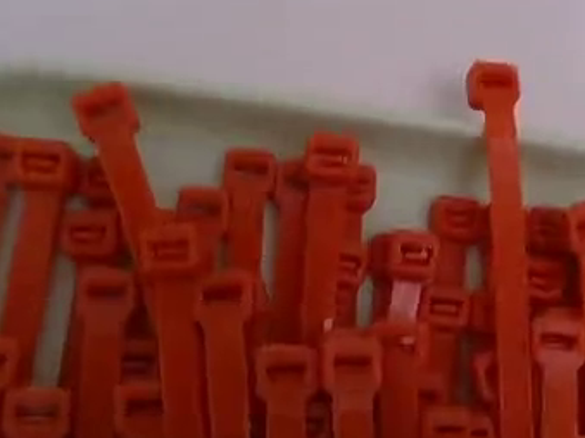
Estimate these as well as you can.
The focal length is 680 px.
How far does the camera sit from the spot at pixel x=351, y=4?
It's roughly 5.8 inches from the lens.
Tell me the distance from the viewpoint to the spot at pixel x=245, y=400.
4.1 inches, roughly.
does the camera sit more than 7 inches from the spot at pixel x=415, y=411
no
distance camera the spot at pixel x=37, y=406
Around 4.1 inches.
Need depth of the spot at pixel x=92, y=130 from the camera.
I'd estimate 4.6 inches.
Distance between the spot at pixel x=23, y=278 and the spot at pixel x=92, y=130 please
Roughly 1.1 inches in a straight line.
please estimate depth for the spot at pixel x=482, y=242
Roughly 5.0 inches.
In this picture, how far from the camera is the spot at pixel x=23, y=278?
It's roughly 4.5 inches from the lens.
